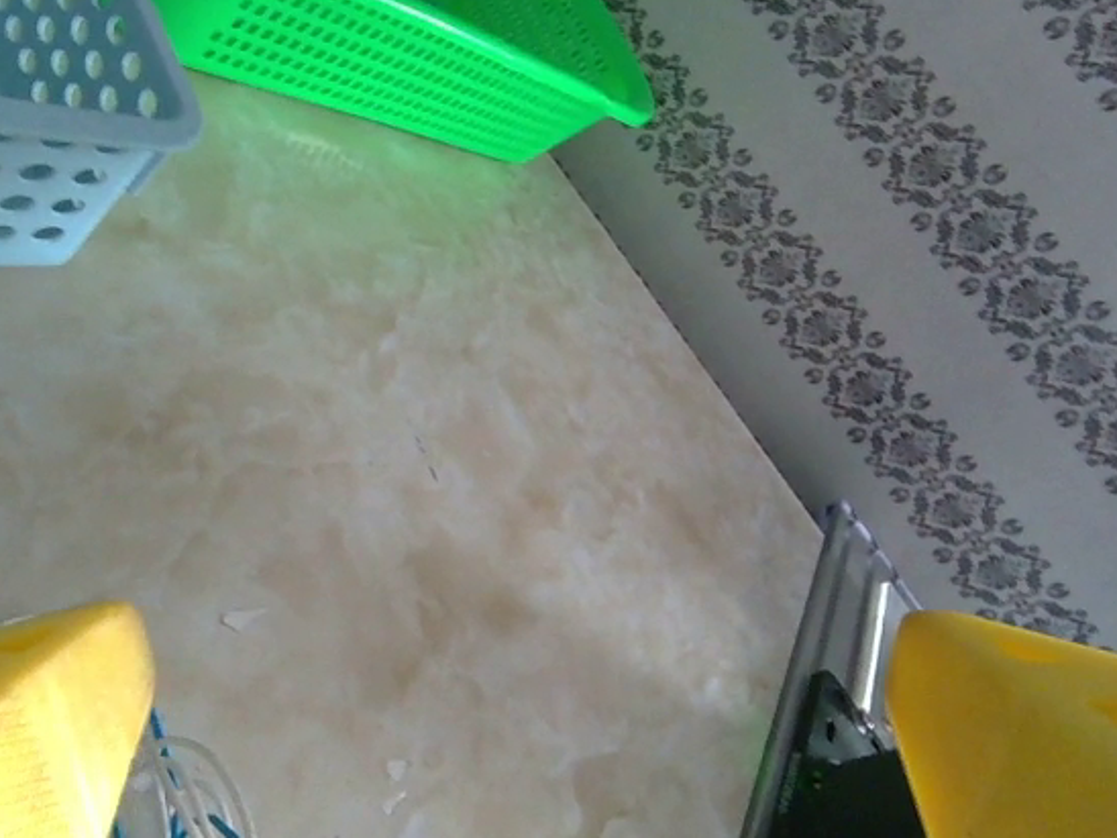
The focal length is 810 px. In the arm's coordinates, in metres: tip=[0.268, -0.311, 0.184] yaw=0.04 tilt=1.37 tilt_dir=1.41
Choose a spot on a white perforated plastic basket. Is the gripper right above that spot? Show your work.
White perforated plastic basket: pixel (11, 1)
Spot straight below the gripper: below the picture
Offset right in the picture ~ -0.125 m
Offset up in the picture ~ 0.246 m
Picture right, in the arm's axes = (cos(yaw), sin(yaw)) = (cos(0.04), sin(0.04)) = (0.999, 0.040)
Picture up, in the arm's axes = (-sin(yaw), cos(yaw)) = (-0.040, 0.999)
Move = offset right * picture right + offset up * picture up = -0.125 * (0.999, 0.040) + 0.246 * (-0.040, 0.999) = (-0.135, 0.241) m
New position = tip + move = (0.268, -0.311) + (-0.135, 0.241) = (0.133, -0.070) m
Length of the move = sqrt((-0.135)**2 + 0.241**2) = 0.276 m
Lined up (within 0.02 m)? 0.276 >= 0.02, so no
